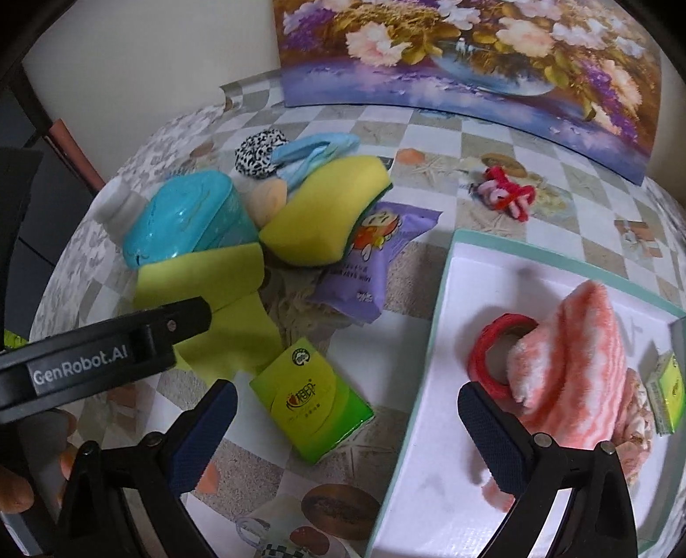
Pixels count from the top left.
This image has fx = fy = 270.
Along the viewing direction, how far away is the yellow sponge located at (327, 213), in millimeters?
That's 173 millimeters.
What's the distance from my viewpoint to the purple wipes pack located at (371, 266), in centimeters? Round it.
I'd estimate 16 centimeters.
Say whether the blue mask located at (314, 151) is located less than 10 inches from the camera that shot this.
Yep
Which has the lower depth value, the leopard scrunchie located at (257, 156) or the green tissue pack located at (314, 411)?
The green tissue pack is closer.
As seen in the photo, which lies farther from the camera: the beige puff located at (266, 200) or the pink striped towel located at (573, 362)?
The beige puff is farther.
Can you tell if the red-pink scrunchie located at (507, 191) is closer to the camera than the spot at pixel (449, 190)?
Yep
